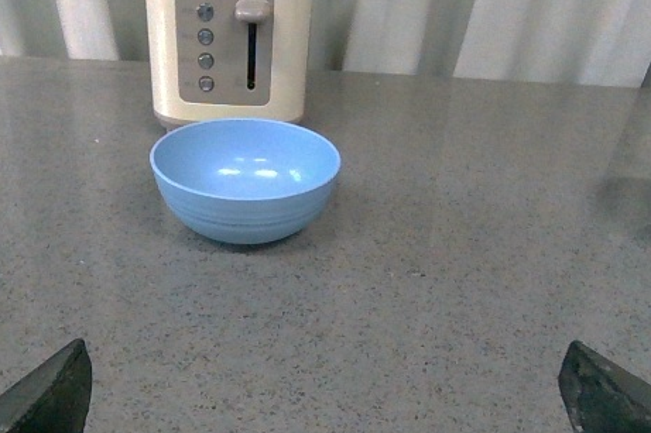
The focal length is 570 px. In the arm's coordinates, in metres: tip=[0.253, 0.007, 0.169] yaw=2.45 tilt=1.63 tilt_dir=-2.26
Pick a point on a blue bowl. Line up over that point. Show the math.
Blue bowl: pixel (245, 181)
Spot straight below the gripper: below the picture
Offset right in the picture ~ -0.023 m
Offset up in the picture ~ 0.346 m
Picture right, in the arm's axes = (cos(yaw), sin(yaw)) = (cos(2.45), sin(2.45)) = (-0.770, 0.638)
Picture up, in the arm's axes = (-sin(yaw), cos(yaw)) = (-0.638, -0.770)
Move = offset right * picture right + offset up * picture up = -0.023 * (-0.770, 0.638) + 0.346 * (-0.638, -0.770) = (-0.203, -0.281) m
Goal = tip + move = (0.253, 0.007) + (-0.203, -0.281) = (0.050, -0.274) m
Length of the move = sqrt((-0.203)**2 + (-0.281)**2) = 0.347 m
Lined up to begin with (within 0.02 m)? 0.347 >= 0.02, so no
